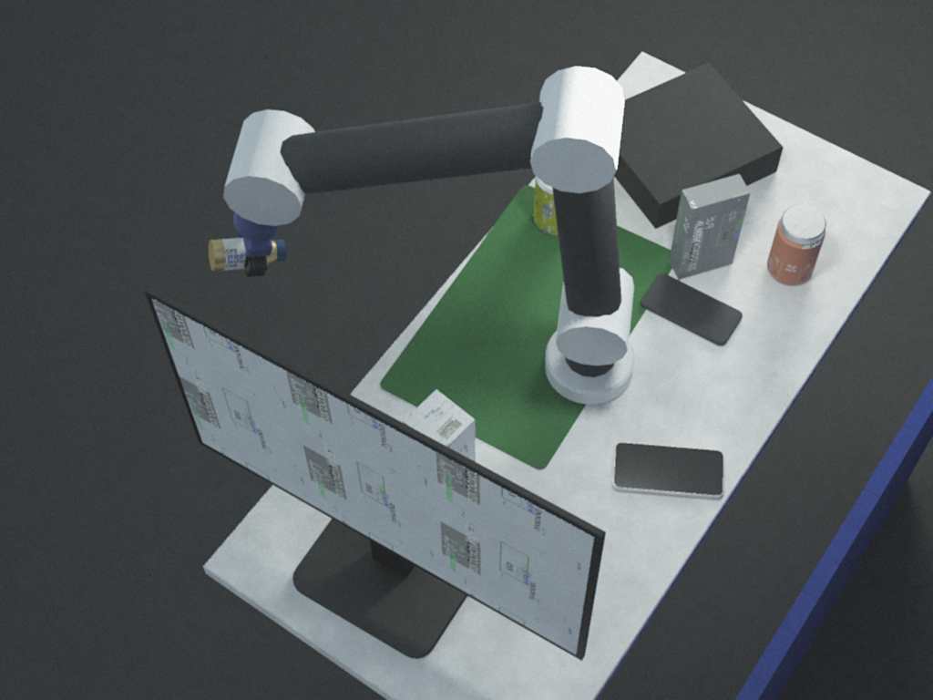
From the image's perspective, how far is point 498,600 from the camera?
1762 millimetres

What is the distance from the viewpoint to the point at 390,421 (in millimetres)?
1531

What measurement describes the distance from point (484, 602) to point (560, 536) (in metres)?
0.325

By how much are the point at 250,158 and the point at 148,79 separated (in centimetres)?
190.5

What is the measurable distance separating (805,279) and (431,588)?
29.71 inches

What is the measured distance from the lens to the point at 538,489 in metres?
2.002

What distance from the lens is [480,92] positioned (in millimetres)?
3498

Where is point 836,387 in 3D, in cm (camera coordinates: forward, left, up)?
(304.2, -79.2, -8.1)

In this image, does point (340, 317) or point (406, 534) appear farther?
point (340, 317)

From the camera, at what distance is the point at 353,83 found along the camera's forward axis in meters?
3.518

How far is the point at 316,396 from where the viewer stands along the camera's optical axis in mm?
1582

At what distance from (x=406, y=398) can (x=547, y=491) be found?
25.1cm

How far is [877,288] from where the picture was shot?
3176mm

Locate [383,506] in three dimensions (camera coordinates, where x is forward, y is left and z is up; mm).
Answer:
(1733, 102, -190)

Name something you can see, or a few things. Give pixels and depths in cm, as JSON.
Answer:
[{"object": "jar", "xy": [796, 244], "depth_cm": 209.5}, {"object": "phone", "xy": [669, 469], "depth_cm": 200.7}]

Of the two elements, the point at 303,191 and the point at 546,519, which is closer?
the point at 546,519

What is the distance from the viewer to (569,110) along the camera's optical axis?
1.617m

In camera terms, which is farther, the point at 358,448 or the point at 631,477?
the point at 631,477
